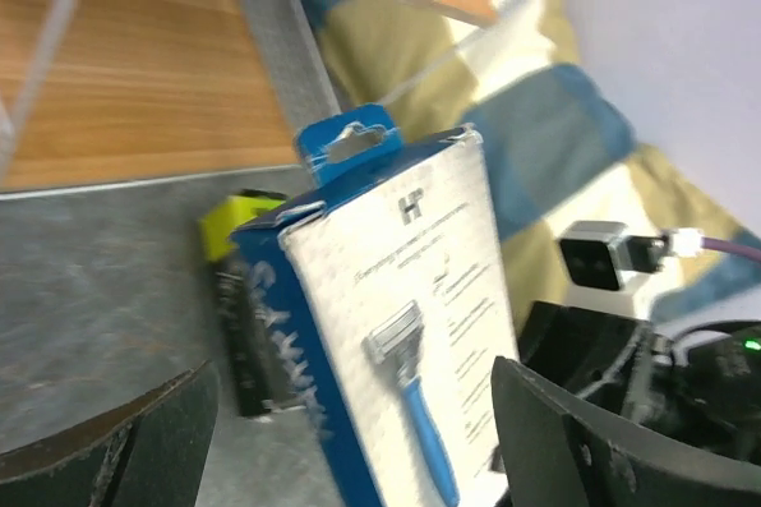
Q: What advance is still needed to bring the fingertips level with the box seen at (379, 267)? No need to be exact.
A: 0.05 m
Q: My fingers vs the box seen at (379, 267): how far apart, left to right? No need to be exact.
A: right 0.01 m
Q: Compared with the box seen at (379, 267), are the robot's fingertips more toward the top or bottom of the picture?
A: bottom
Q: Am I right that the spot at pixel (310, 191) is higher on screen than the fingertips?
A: yes
